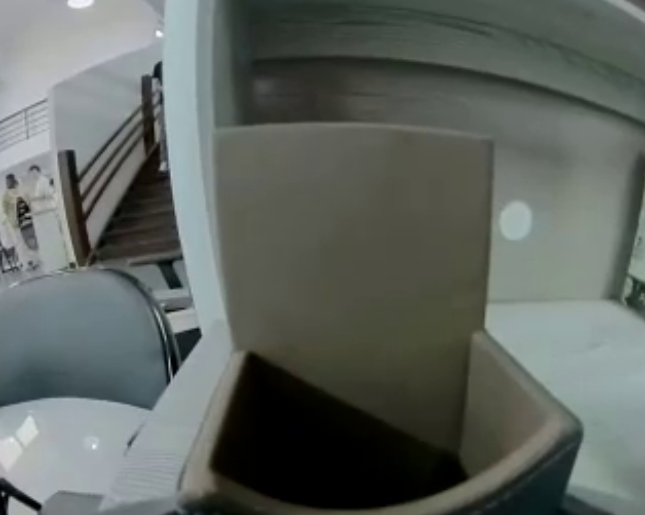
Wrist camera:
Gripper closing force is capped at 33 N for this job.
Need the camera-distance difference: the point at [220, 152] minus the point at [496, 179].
-20.6 cm.

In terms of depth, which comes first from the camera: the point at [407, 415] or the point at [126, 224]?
The point at [407, 415].

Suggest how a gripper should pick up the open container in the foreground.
Pinch one wall gently and keep it upright.

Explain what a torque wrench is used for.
A torque wrench tightens a bolt or nut to a chosen torque so it is neither too loose nor too tight.

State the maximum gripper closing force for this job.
33 N

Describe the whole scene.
An open beige container with a tall back panel fills the foreground, and its inside is dark. Behind it are pale surfaces with a round white spot. On the left are a grey rounded chair back, a shiny white surface and a staircase with brown railings.

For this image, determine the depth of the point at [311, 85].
31.0 cm.

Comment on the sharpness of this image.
Soft and slightly blurry.

